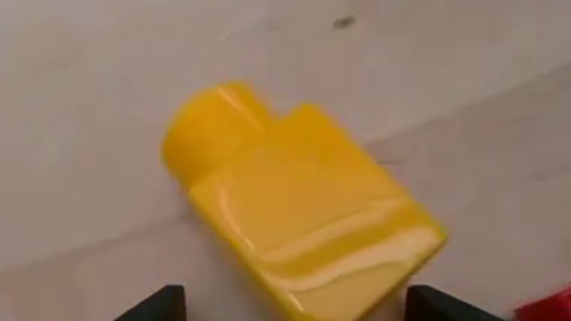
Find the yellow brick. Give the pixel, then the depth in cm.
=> (x=304, y=228), 8.6 centimeters
